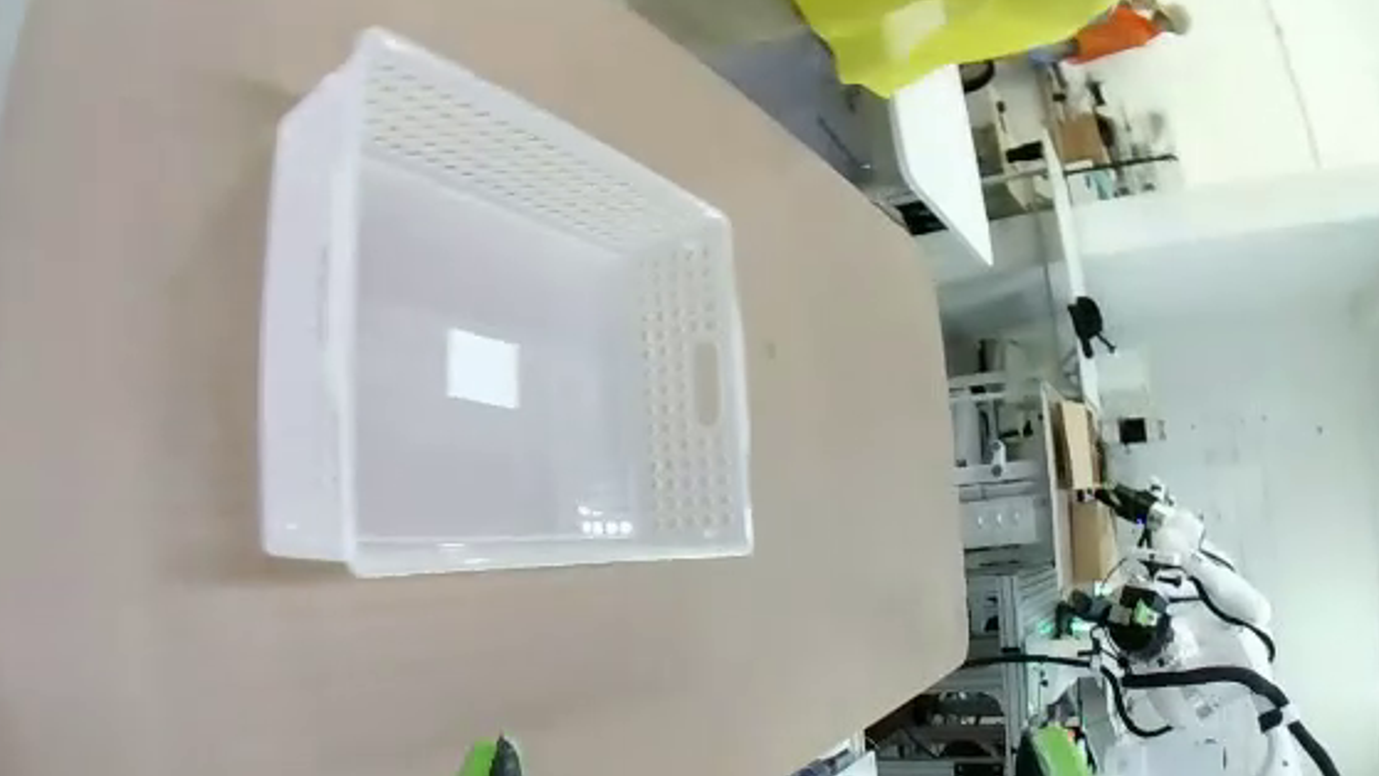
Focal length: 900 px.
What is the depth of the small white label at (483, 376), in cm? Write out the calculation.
Actual size ≈ 3.5 cm
Edges: (483, 337), (483, 404)
Apparent size = 404 - 337 = 67 px
Distance = focal length · actual size / apparent size = 900 · 3.5 / 67 = 47.0 cm
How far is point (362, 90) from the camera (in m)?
0.291
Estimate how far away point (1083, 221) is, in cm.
383.3
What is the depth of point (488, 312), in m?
0.448
